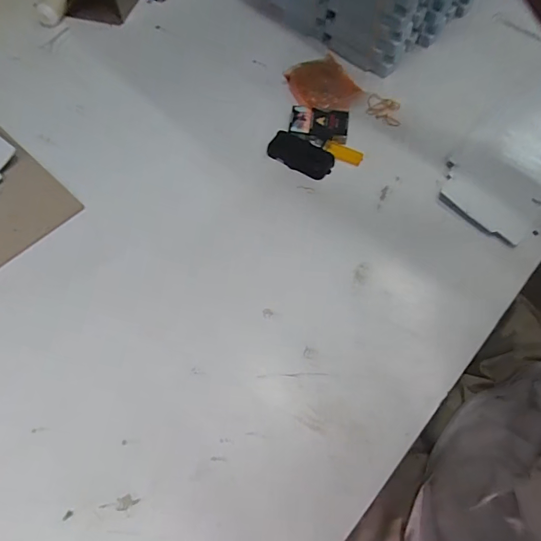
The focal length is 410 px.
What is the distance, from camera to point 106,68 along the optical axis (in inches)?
32.44

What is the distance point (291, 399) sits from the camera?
1.603ft

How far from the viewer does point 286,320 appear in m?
0.533

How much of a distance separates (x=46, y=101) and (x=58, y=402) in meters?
0.517

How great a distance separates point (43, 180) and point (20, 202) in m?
0.049

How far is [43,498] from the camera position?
0.440 meters

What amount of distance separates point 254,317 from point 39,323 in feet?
0.899

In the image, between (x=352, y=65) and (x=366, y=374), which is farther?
(x=352, y=65)

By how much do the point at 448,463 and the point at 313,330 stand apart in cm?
21.4

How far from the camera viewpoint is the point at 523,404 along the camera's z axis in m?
0.477

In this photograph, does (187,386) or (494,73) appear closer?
(187,386)

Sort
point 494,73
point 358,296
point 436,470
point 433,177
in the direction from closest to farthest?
1. point 436,470
2. point 358,296
3. point 433,177
4. point 494,73

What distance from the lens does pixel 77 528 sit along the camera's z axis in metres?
0.427

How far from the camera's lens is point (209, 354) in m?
0.514

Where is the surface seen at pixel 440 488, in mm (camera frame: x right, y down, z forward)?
(187, 241, 453)

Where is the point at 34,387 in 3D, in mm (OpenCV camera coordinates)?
(-284, 141, 493)

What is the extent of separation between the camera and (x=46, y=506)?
437mm

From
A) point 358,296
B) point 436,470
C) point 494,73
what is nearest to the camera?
point 436,470

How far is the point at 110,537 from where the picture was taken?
1.393 ft

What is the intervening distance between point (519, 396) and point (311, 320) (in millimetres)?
261

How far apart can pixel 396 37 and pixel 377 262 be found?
0.379 metres

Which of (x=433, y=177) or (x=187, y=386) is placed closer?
(x=187, y=386)

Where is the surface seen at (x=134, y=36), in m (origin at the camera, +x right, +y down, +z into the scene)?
(-0.272, -0.468, 0.818)
